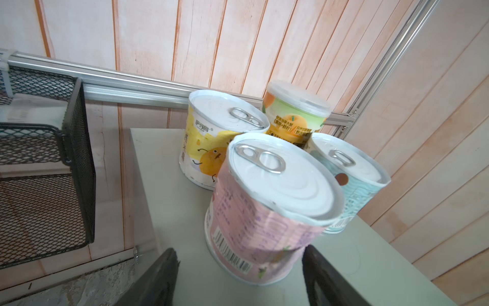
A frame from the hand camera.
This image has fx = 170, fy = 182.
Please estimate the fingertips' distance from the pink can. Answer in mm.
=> 38
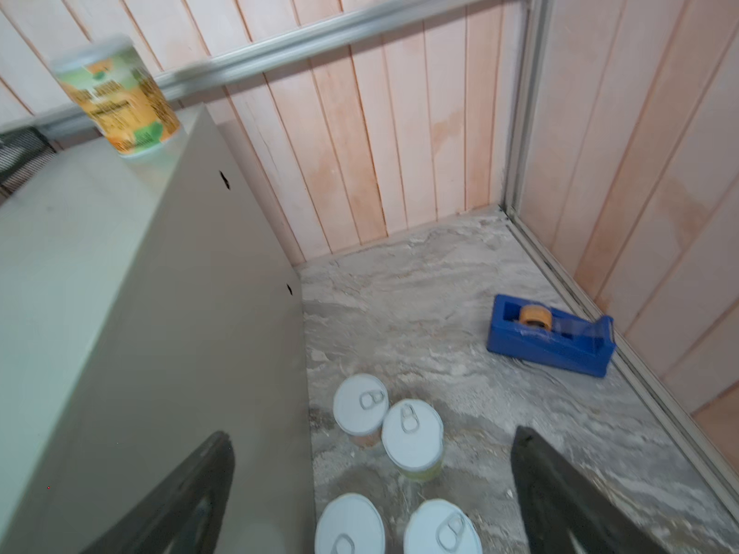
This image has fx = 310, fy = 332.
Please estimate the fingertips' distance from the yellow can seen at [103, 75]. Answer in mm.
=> 377
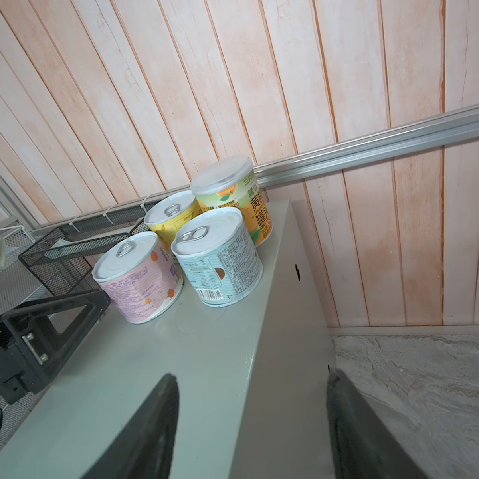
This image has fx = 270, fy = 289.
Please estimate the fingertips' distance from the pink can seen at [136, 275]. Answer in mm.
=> 204
